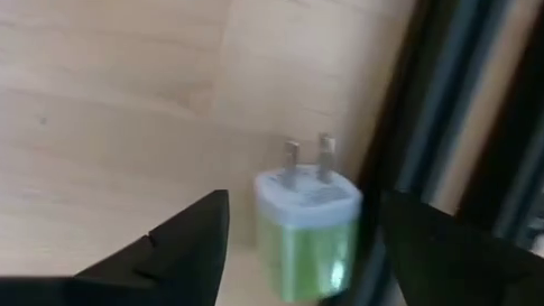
**Question:** What's the camera's distance to the black frame rail at (440, 98)? Answer in a sentence.
**Answer:** Along the camera's viewing axis, the black frame rail at (440, 98) is 4.5 in out.

**Question:** What's the camera's distance to pixel (255, 149)? Answer in a sentence.
**Answer:** Along the camera's viewing axis, pixel (255, 149) is 4.8 in out.

**Question:** What's the camera's distance to pixel (452, 66)? Answer in a sentence.
**Answer:** Along the camera's viewing axis, pixel (452, 66) is 4.4 in out.

**Question:** What's the camera's distance to pixel (535, 108)? Answer in a sentence.
**Answer:** Along the camera's viewing axis, pixel (535, 108) is 5.1 in out.

**Question:** What's the camera's distance to pixel (342, 126)? Answer in a sentence.
**Answer:** Along the camera's viewing axis, pixel (342, 126) is 5.0 in out.

